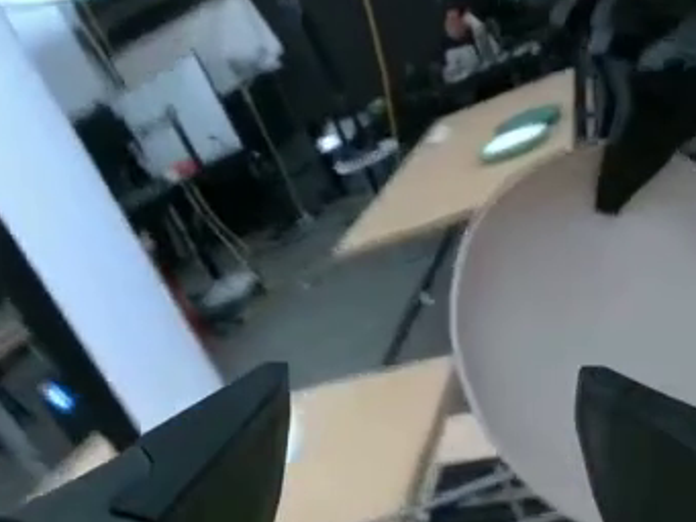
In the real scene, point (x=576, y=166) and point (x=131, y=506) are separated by 31.6 centimeters, point to point.
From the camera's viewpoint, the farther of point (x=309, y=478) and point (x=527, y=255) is point (x=309, y=478).
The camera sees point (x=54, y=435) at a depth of 331.2 centimeters.
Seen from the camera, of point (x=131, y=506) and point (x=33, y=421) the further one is point (x=33, y=421).
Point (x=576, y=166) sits 33.7 centimeters from the camera.
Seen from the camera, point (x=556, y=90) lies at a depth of 261.9 centimeters.
